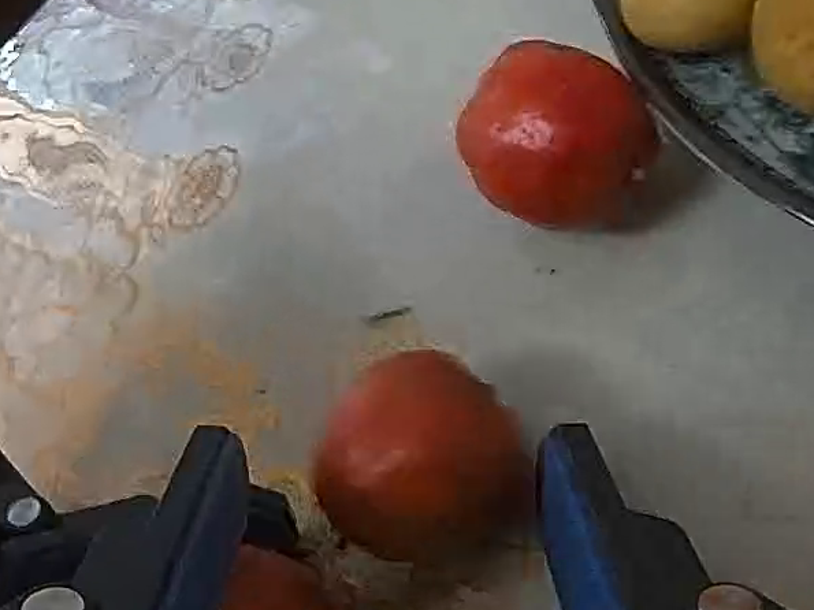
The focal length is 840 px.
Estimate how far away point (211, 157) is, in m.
0.215
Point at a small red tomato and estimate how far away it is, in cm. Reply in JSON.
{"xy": [554, 130], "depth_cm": 12.8}
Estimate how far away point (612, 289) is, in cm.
14.0
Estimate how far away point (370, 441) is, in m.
0.112
